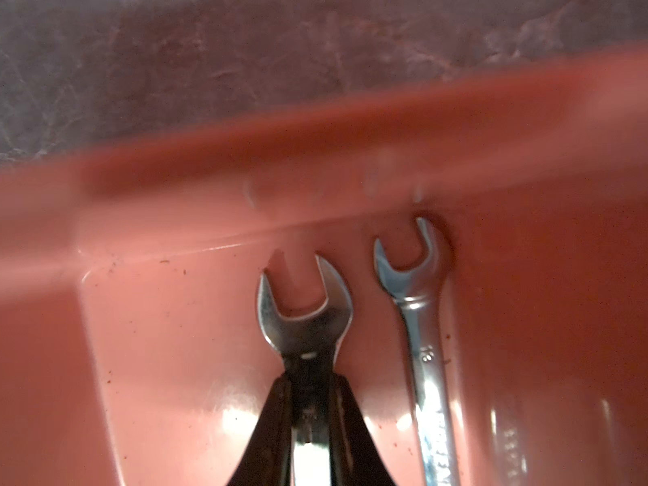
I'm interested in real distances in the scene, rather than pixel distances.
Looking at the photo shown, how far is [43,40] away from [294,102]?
94 millimetres

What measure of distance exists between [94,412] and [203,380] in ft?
0.144

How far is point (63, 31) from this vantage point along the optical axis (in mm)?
91

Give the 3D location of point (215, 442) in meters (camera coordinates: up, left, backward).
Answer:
(-0.071, 0.042, -0.102)

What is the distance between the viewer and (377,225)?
96mm

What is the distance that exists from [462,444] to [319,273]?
0.257 feet

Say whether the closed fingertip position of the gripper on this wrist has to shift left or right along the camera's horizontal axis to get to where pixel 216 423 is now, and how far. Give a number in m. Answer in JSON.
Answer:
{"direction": "left", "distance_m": 0.036}

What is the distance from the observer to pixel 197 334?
9.8cm

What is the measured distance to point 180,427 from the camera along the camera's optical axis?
0.102 metres

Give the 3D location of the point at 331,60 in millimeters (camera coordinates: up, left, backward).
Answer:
(60, -2, -95)

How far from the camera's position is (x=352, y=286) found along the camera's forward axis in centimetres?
9.8

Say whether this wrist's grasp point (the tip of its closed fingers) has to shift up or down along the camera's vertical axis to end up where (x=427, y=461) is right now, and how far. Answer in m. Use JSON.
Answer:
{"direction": "down", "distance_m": 0.025}

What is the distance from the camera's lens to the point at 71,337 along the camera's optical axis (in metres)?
0.095

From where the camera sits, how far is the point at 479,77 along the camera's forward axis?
9.6cm

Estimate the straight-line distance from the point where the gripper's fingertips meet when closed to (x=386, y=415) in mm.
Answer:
30

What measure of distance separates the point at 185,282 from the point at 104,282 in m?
0.030

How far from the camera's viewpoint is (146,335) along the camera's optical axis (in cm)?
9.8

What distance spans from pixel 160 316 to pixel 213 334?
0.021m

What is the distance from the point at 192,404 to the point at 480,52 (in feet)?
0.514

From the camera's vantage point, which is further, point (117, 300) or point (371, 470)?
point (117, 300)

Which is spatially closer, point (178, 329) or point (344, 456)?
point (344, 456)

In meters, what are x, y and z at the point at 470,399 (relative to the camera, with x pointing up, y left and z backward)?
(-0.053, -0.052, -0.102)

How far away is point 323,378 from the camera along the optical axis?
0.092 meters

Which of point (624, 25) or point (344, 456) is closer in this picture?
point (344, 456)

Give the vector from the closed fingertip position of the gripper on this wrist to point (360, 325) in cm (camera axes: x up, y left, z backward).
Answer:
(2.2, -1.8, -0.3)
